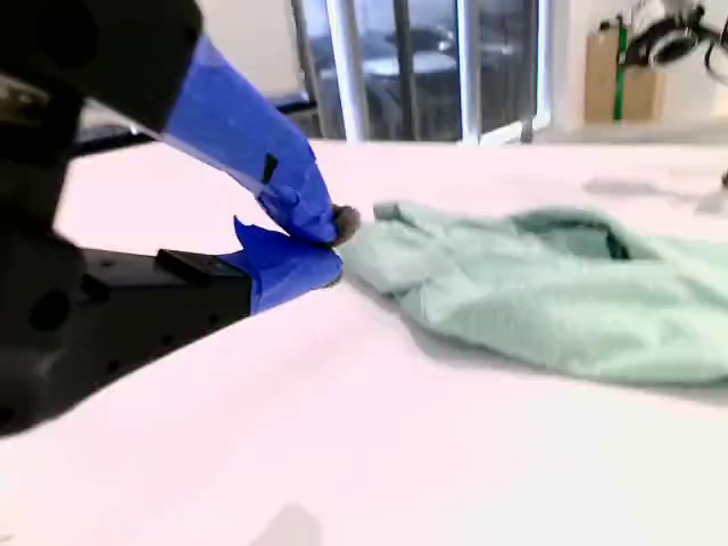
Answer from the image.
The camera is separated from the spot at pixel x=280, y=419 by 17.9 cm.
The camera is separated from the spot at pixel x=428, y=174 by 49.4 cm.
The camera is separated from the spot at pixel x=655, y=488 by 13.4 cm.
